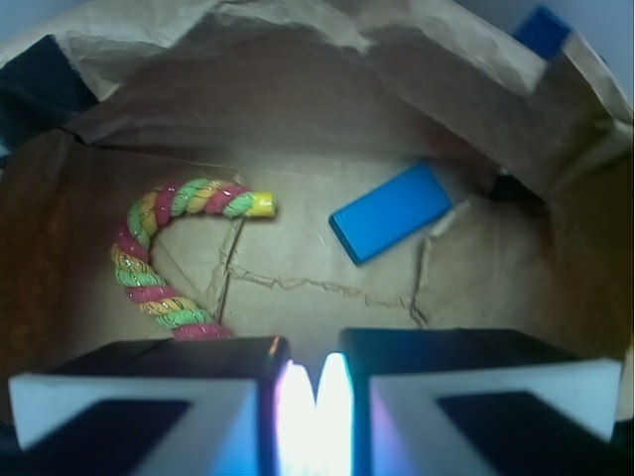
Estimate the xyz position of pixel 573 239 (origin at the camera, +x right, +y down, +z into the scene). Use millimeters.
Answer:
(113, -1, 127)

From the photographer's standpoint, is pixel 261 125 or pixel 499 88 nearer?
pixel 499 88

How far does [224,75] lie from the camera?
0.470 feet

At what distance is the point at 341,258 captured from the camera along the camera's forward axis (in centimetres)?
17.7

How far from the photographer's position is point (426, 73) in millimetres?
119

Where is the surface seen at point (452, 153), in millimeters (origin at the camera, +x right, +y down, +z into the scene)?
(84, -50, 179)

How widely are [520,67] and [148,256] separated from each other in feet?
0.577

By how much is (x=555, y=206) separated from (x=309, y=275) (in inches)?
4.61

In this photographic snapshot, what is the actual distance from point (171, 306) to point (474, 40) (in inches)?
6.66

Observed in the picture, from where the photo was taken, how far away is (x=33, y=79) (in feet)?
0.258

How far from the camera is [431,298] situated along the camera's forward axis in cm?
17.7

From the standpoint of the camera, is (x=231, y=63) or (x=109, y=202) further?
(x=109, y=202)

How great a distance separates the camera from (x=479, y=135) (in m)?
0.129

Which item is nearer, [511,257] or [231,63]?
[231,63]

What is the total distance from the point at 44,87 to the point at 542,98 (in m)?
0.142

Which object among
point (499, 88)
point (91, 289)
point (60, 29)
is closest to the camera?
point (60, 29)

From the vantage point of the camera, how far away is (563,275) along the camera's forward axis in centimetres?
14.4

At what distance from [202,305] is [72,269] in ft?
0.238

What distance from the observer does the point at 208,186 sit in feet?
0.550

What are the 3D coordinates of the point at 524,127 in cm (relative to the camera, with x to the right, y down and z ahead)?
(7.7, -4.0, 10.8)

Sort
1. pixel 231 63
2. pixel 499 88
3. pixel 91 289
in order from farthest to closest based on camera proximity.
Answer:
1. pixel 91 289
2. pixel 231 63
3. pixel 499 88

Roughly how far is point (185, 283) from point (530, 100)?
16.5cm

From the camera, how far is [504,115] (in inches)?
4.32
